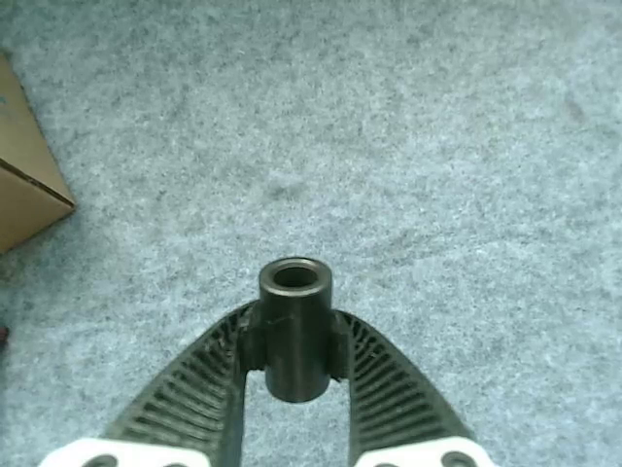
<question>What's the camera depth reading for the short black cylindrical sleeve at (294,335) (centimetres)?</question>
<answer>10.5 cm</answer>
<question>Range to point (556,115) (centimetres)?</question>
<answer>18.5 cm</answer>
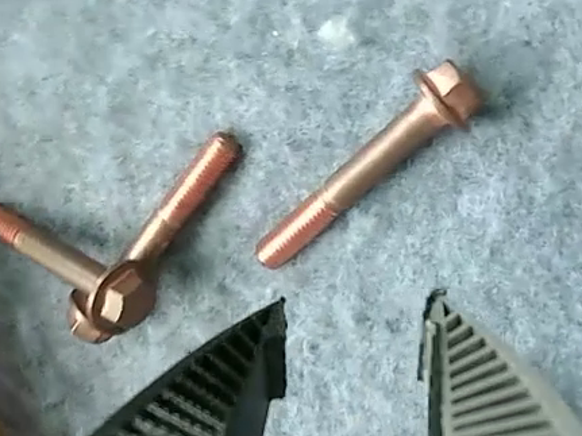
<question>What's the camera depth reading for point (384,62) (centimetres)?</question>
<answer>16.3 cm</answer>
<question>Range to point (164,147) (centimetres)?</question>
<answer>18.7 cm</answer>
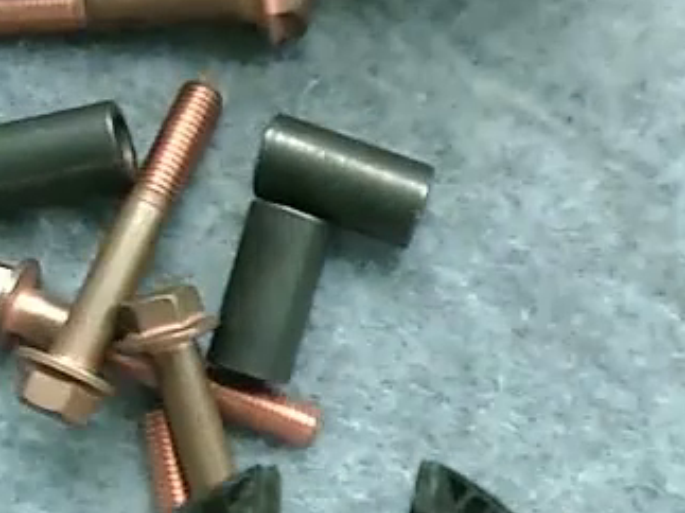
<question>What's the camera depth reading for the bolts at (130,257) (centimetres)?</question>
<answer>18.9 cm</answer>
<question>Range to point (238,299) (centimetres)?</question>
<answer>19.1 cm</answer>
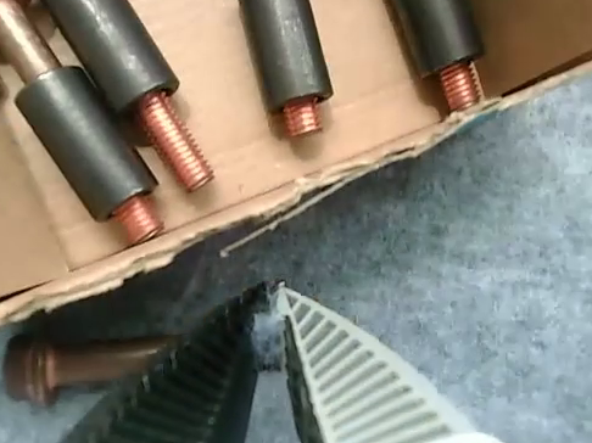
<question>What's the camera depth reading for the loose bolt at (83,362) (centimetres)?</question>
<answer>13.5 cm</answer>
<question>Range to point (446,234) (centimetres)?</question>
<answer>16.0 cm</answer>
